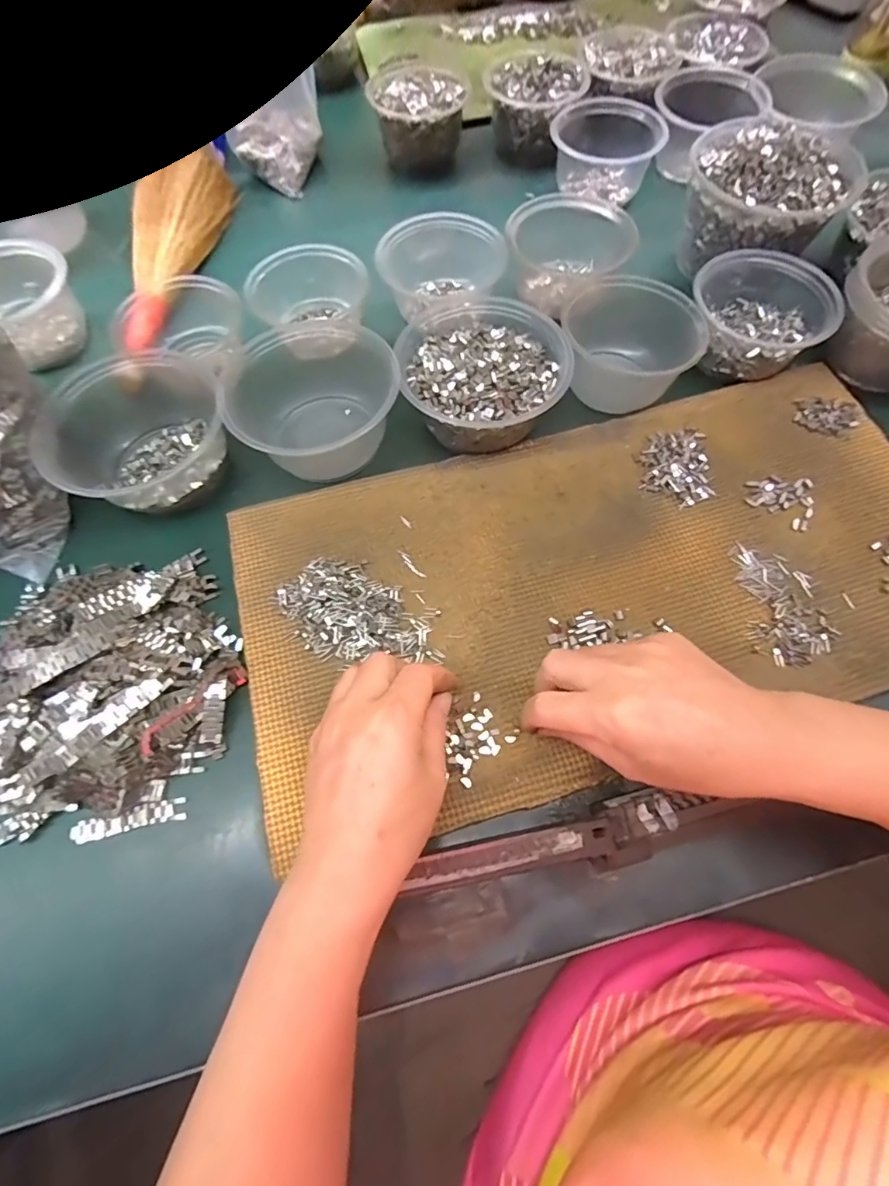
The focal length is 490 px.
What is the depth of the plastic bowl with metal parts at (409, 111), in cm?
55.6
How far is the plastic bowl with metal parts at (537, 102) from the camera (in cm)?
56.9
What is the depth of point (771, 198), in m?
0.417
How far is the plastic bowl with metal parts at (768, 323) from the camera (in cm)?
42.1
